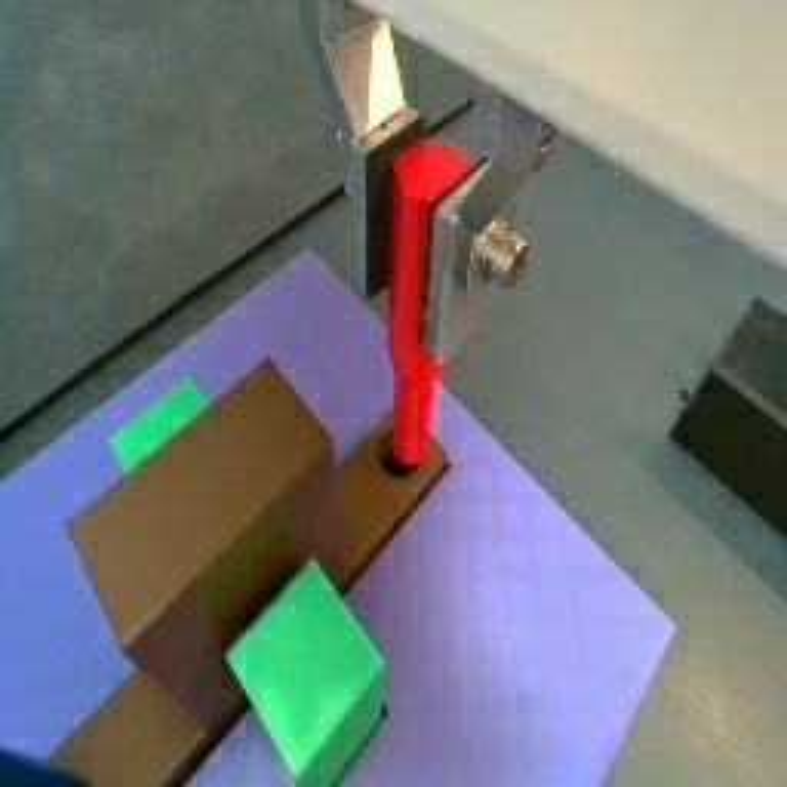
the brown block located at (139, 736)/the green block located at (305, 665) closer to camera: the green block
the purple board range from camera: 18 centimeters
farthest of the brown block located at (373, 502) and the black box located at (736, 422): the black box
